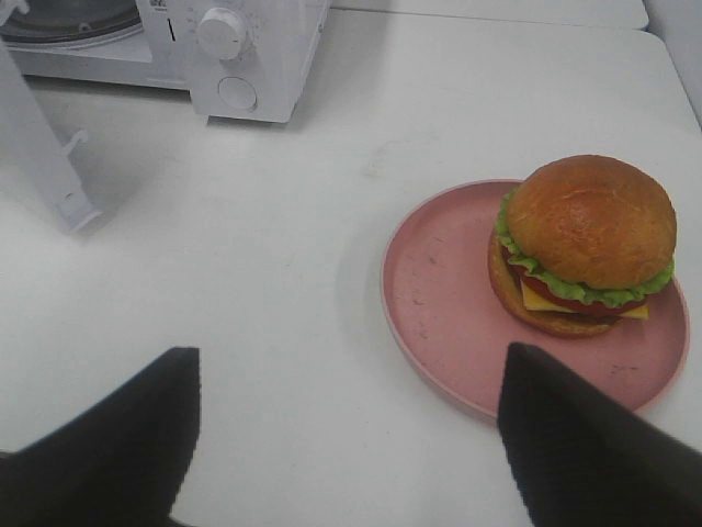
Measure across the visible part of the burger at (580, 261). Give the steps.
Physical span ≈ 12.1 cm
Opposite edges: (573, 336), (590, 155)
Span in the image = √((590 - 573)² + (336 - 155)²) = 182 px
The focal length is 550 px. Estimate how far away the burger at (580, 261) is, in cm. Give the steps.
Distance from the camera = focal length × physical span / span in the image = 550 × 12.1 / 182 = 36.6 cm
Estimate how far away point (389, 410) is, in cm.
36.5
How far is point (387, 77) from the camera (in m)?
0.588
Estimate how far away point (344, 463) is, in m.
0.343
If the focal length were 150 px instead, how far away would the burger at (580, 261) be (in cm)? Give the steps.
Distance from the camera = focal length × physical span / span in the image = 150 × 12.1 / 182 = 10.0 cm
